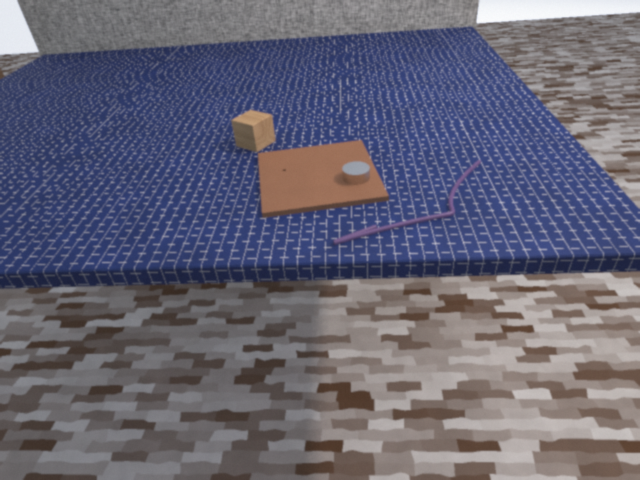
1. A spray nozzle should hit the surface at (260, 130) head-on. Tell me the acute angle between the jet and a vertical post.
90°.
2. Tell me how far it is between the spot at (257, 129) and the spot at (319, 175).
16 cm.
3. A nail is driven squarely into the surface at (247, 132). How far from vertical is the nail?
90°.
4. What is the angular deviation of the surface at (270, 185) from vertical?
90°.
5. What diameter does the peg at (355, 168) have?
4 cm.
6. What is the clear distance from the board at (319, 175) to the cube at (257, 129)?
2 cm.
